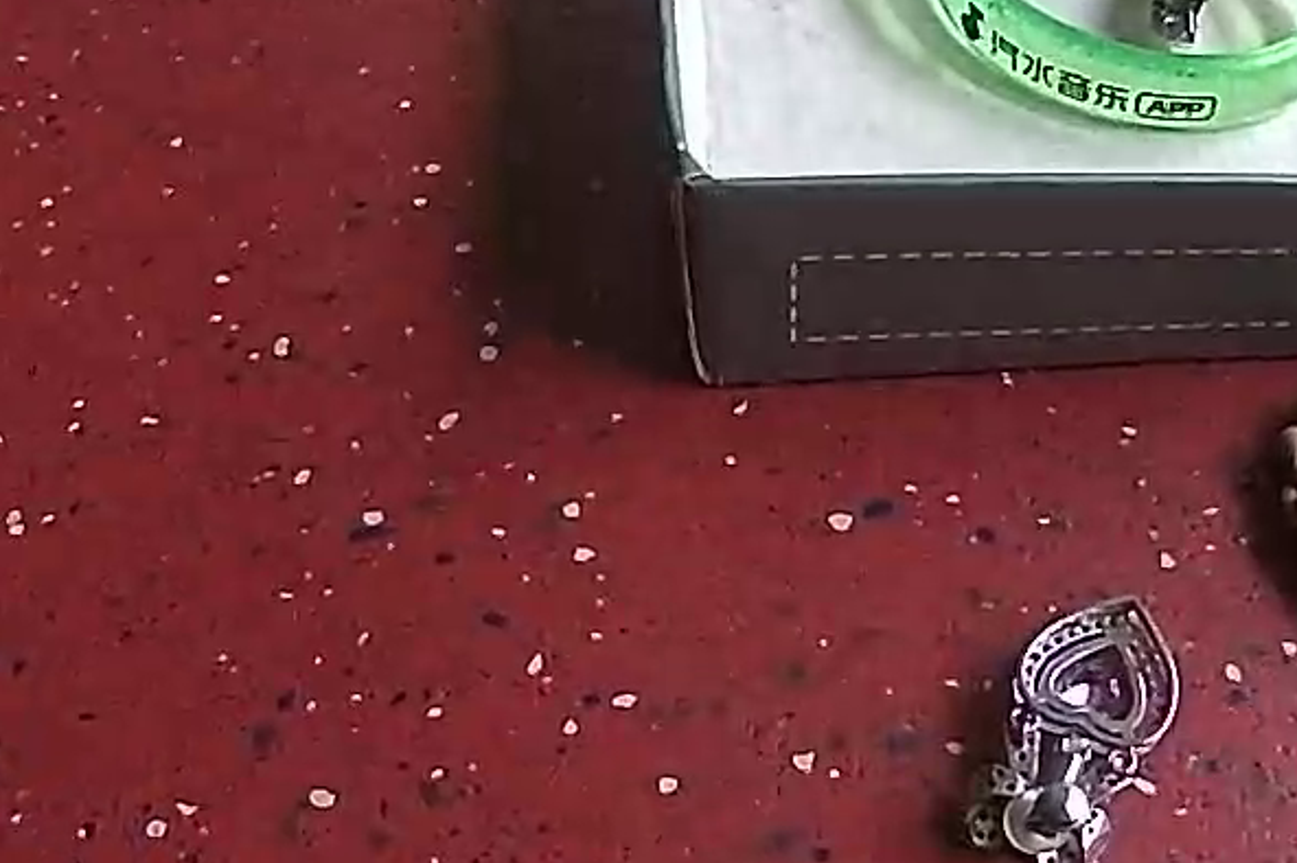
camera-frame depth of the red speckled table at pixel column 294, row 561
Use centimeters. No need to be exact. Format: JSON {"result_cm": 17}
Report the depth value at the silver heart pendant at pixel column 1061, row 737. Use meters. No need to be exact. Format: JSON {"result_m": 0.14}
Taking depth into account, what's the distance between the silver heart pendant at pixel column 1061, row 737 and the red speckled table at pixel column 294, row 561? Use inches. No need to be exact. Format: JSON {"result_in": 4}
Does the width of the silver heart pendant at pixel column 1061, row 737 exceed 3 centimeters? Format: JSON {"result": false}
